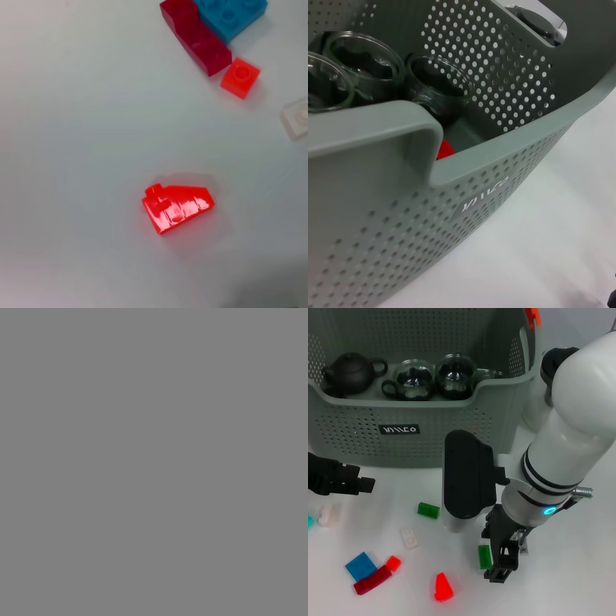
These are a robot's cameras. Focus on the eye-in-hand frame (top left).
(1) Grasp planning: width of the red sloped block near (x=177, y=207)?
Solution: 19 millimetres.
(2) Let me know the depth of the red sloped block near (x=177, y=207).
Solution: 194 millimetres.
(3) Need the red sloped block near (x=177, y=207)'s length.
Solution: 30 millimetres.
